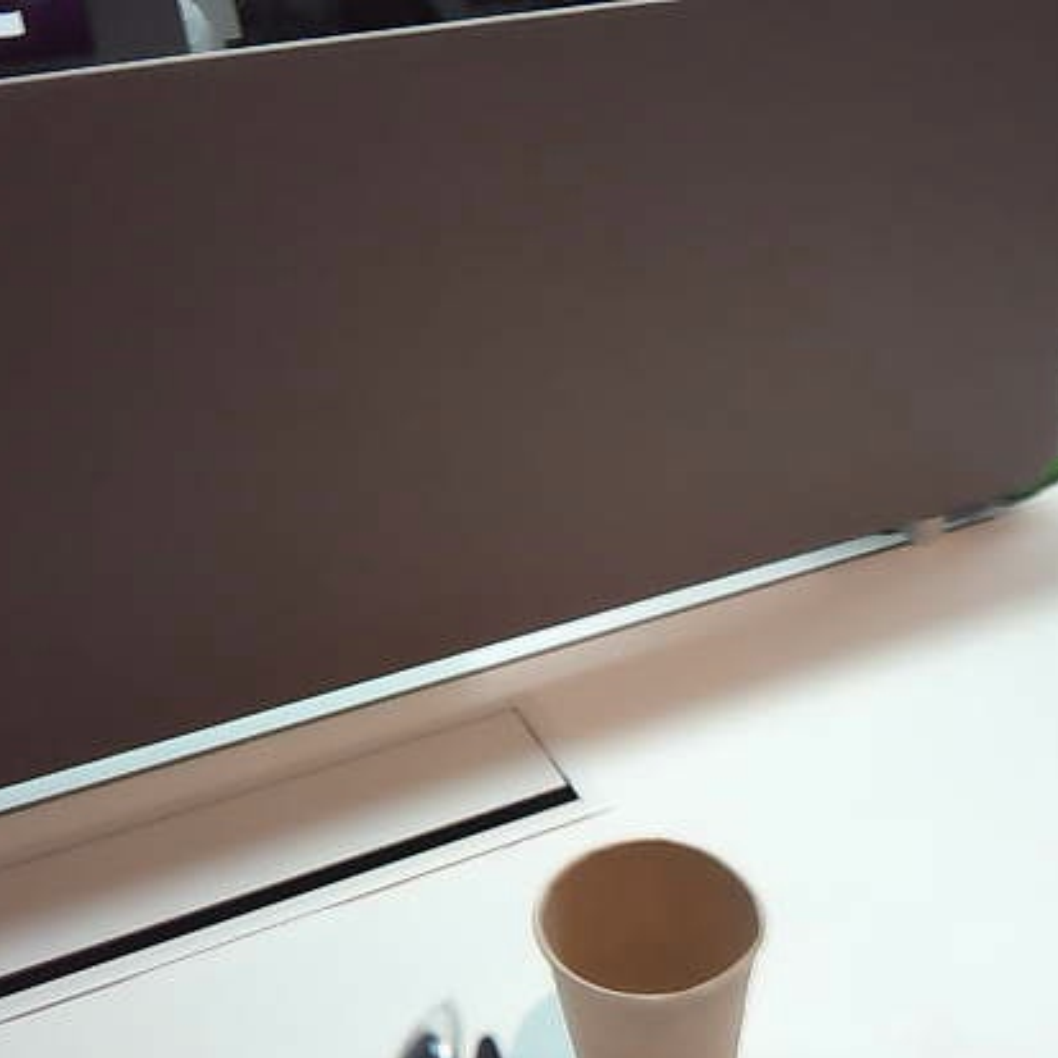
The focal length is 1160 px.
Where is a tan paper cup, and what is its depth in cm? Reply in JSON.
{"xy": [649, 923], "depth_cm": 42.6}
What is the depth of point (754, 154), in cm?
59.6
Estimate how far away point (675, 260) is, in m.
0.606
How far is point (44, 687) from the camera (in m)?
0.582
